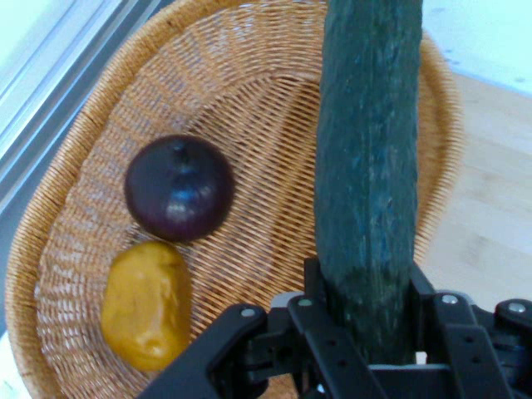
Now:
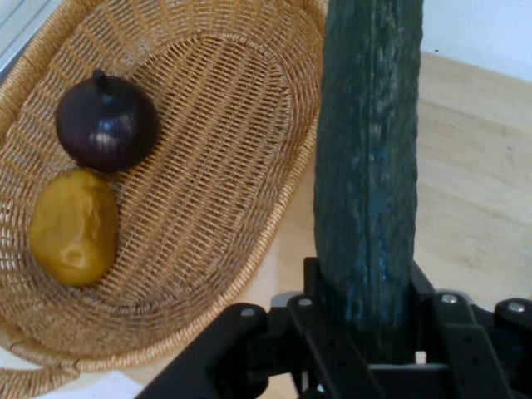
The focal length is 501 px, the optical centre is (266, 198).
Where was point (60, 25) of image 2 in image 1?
[122, 72]
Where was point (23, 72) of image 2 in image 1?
[83, 130]
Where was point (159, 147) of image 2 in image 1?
[232, 207]
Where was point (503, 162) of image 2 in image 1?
out of view
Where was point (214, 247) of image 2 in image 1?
hidden
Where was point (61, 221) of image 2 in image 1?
[137, 306]
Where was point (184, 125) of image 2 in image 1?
[259, 181]
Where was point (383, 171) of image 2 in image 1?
moved
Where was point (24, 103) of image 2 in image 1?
[84, 162]
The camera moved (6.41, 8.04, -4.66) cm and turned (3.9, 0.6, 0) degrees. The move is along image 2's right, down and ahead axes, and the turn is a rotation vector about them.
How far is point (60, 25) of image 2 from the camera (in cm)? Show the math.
Same point in image 1: (122, 72)
Lens distortion: small
Corrected for the turn = (122, 72) rotated by (-3.9, -0.6, 0) degrees = (118, 107)
Shift in y = 107 - 25 = 82 px
Pixels from centre = 107 - 198 = -91 px
Depth = (focal length * move down - pixels from centre * move ahead) / shift = (501 * 8.04 - (-91) * (-4.66)) / 82 = (4028.04 - 424.06) / 82 = 3603.98 / 82 = 44.0 cm
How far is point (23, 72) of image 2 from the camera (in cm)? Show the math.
Same point in image 1: (83, 130)
Lens distortion: small
Corrected for the turn = (83, 130) rotated by (-3.9, -0.6, 0) degrees = (78, 164)
Shift in y = 164 - 72 = 92 px
Pixels from centre = 164 - 198 = -34 px
Depth = (focal length * move down - pixels from centre * move ahead) / shift = (501 * 8.04 - (-34) * (-4.66)) / 92 = (4028.04 - 158.44) / 92 = 3869.6 / 92 = 42.1 cm
